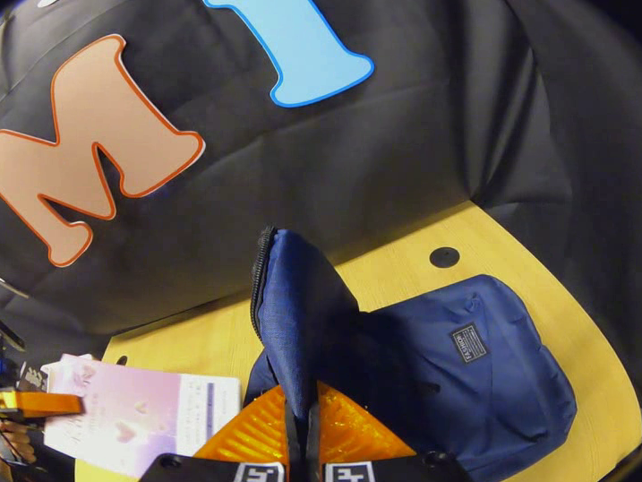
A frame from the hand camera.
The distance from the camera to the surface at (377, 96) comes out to 0.39 m.
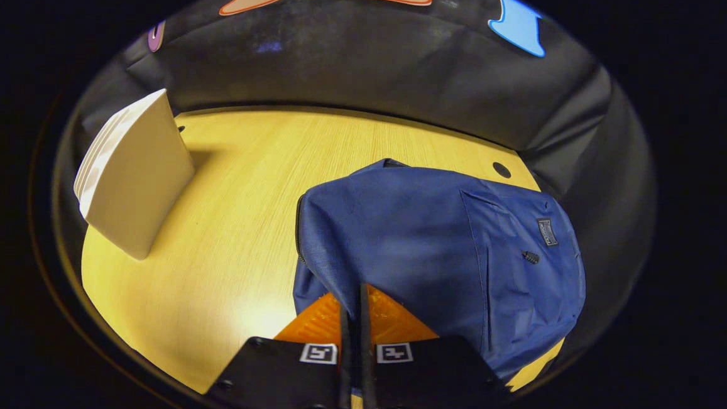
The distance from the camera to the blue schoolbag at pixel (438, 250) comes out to 0.19 m.
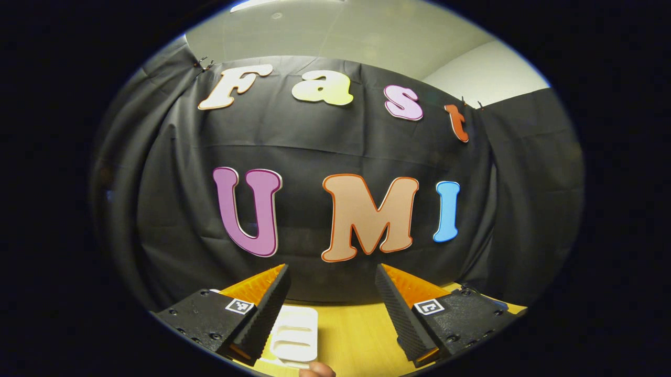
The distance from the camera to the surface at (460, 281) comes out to 0.59 m.
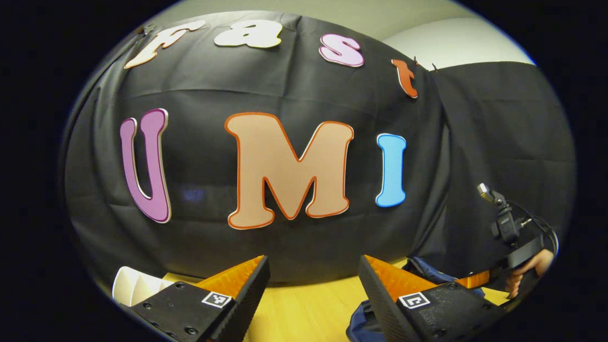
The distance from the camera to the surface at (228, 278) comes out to 0.09 m.
